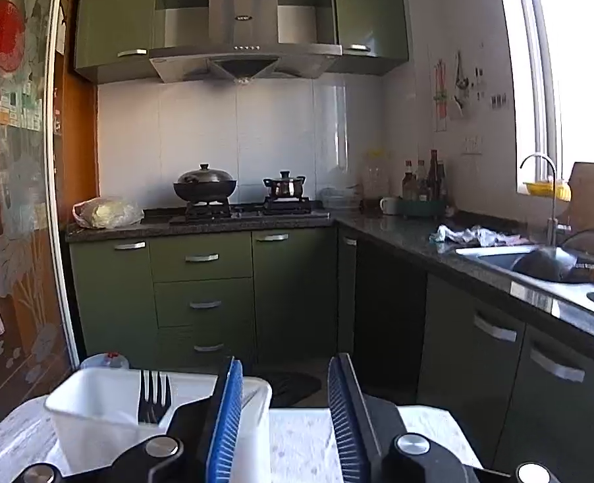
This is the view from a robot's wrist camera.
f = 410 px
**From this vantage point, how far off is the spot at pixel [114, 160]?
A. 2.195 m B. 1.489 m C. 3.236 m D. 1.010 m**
A.

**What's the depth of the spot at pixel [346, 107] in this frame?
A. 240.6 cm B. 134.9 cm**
A.

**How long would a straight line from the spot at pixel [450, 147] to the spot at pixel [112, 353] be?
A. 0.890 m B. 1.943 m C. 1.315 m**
B.

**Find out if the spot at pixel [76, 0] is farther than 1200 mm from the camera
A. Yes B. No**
A.

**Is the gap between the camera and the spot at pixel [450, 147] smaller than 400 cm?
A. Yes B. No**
A.

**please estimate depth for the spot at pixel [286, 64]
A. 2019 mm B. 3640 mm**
A.

